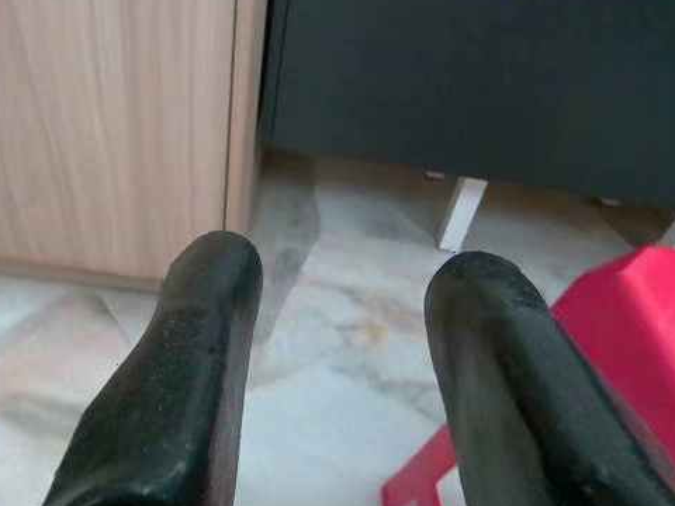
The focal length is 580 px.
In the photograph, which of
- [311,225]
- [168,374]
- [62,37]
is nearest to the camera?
[168,374]

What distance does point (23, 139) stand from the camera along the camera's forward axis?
625 millimetres

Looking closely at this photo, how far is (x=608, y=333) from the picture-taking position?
1.199 ft

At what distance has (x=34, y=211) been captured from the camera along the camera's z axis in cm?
69.2

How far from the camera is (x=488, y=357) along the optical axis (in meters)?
0.077

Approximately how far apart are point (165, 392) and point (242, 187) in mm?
658

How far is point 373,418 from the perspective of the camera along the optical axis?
777 mm

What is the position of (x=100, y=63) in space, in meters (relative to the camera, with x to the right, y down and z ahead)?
(-0.240, -0.192, 0.568)

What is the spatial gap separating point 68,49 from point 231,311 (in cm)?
58.1

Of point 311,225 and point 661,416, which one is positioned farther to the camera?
point 311,225

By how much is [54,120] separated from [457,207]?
65.8cm

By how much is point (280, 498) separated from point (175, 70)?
492 millimetres

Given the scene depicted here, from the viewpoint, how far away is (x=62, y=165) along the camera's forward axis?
2.125ft

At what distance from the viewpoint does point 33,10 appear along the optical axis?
53.2 cm

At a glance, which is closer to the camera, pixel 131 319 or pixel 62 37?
pixel 62 37

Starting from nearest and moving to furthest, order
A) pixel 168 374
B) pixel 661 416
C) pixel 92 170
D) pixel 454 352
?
1. pixel 168 374
2. pixel 454 352
3. pixel 661 416
4. pixel 92 170

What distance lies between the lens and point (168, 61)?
566 mm

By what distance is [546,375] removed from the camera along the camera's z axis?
6.7cm

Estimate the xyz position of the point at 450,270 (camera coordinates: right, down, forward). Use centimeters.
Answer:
(1.9, 0.3, 9.9)

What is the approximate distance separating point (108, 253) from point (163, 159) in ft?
0.580

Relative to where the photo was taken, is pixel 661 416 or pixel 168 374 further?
pixel 661 416

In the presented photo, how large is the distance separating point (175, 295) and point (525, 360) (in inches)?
1.85

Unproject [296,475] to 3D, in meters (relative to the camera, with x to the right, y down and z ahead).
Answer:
(-0.050, 0.270, 0.697)
